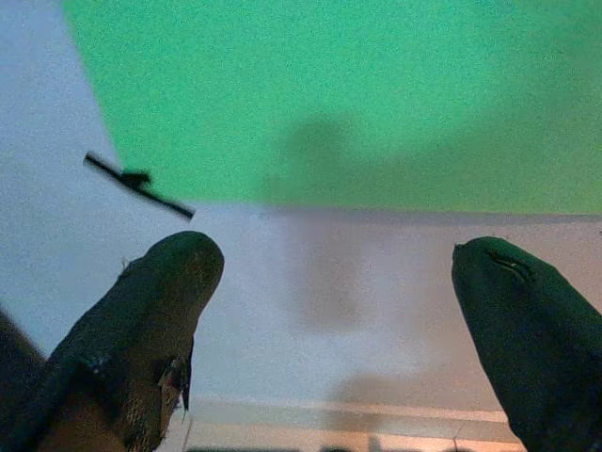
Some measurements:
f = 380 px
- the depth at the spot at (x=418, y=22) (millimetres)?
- 283 mm
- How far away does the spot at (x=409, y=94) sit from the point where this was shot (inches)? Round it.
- 13 in
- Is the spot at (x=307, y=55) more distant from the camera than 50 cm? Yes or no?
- no
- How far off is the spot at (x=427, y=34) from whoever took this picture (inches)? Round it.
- 11 in
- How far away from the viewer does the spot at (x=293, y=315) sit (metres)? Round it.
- 0.57 m
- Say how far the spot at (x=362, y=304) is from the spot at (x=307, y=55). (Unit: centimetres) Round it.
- 34 cm
